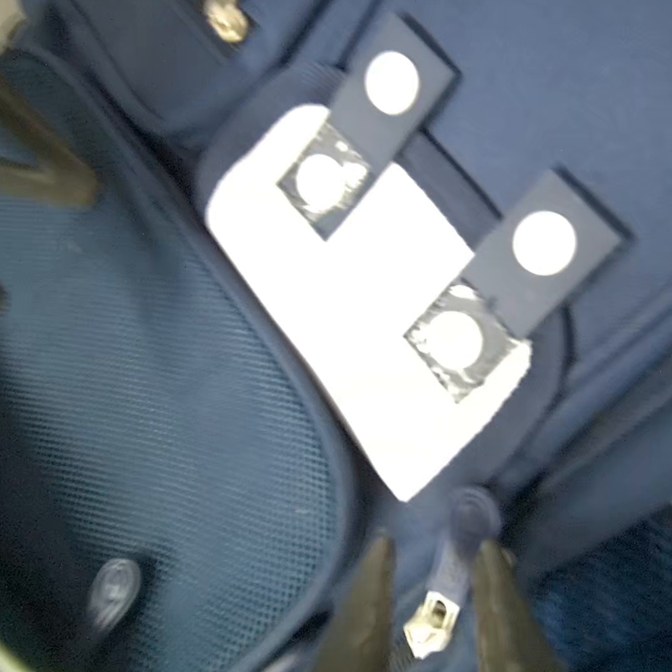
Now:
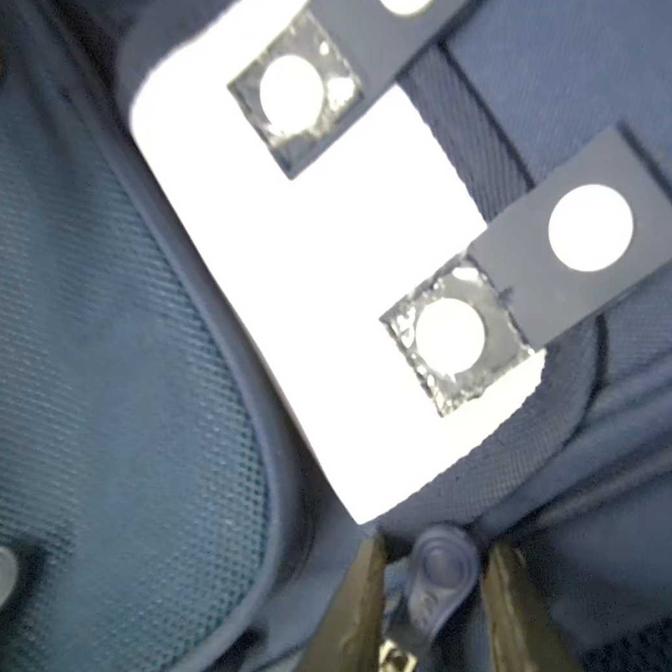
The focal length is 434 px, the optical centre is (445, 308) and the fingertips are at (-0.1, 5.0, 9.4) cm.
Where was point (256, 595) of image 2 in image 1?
[330, 564]
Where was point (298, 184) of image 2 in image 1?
[332, 245]
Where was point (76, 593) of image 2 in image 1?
[183, 586]
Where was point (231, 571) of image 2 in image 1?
[305, 546]
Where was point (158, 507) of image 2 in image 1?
[245, 506]
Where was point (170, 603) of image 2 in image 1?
[259, 580]
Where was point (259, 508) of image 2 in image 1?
[328, 493]
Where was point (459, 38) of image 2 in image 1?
[435, 124]
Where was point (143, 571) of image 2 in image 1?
[235, 558]
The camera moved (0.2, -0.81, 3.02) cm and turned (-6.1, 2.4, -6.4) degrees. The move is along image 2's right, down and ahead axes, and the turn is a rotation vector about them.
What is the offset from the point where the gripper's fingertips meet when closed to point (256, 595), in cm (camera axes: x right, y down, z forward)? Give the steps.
Match in image 1: (330, 564)
Lens distortion: small
With the camera's turn undone = (330, 564) rotated by (6.1, -2.4, 6.4) degrees = (293, 494)
Shift in y = 494 − 595 = -101 px
Pixels from centre = 494 − 308 = 186 px
Depth = (focal length × move down − pixels from centre × move ahead) / shift = (434 × (-0.81) − 186 × 3.02) / (-101) = (-351.54 − 561.72) / (-101) = -913.26 / (-101) = 9.0 cm
Right of the camera ≈ -3.9 cm
Down from the camera ≈ 5.6 cm
Offset = (right, down, depth) − fingertips = (-3.9, 5.6, 9.0) − (-0.1, 5.0, 9.4) = (-3.8, 0.6, -0.4) cm
Is that point where the fingertips would close? maybe
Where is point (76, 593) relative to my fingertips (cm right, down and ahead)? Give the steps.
Match in image 1: (183, 586)
Lens distortion: small
With the camera's turn undone = (183, 586) rotated by (6.1, -2.4, 6.4) degrees = (147, 501)
Shift in y = 501 − 593 = -92 px
Pixels from centre = 501 − 308 = 193 px
Depth = (focal length × move down − pixels from centre × move ahead) / shift = (434 × (-0.81) − 193 × 3.02) / (-92) = (-351.54 − 582.86) / (-92) = -934.4 / (-92) = 10.2 cm
Right of the camera ≈ -8.7 cm
Down from the camera ≈ 6.3 cm
Offset = (right, down, depth) − fingertips = (-8.7, 6.3, 10.2) − (-0.1, 5.0, 9.4) = (-8.6, 1.3, 0.8) cm
Is that point where the fingertips would close? no
